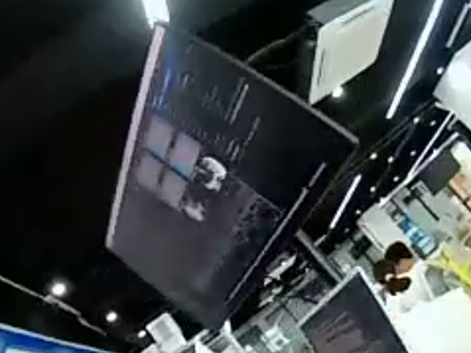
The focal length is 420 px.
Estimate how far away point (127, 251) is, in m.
0.984
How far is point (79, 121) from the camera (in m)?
2.457
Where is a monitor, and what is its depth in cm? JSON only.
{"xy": [229, 156], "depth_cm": 65.7}
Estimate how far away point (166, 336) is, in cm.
471.5
